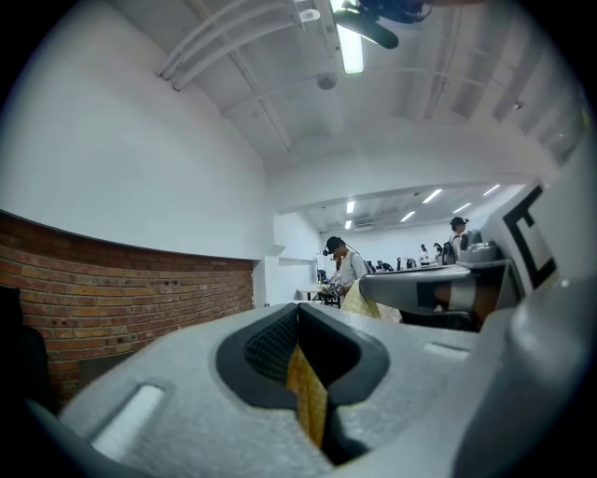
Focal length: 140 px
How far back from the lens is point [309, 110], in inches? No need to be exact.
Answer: Point [309, 110] sits about 61 inches away.
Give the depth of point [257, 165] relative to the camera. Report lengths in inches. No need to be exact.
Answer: It's about 80 inches away.
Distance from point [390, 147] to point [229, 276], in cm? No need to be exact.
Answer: It comes to 279 centimeters.
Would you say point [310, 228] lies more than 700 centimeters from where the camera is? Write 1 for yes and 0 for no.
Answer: 0
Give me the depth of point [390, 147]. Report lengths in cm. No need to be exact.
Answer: Depth: 167 centimeters.
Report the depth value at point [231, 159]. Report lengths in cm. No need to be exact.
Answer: Approximately 145 centimeters.
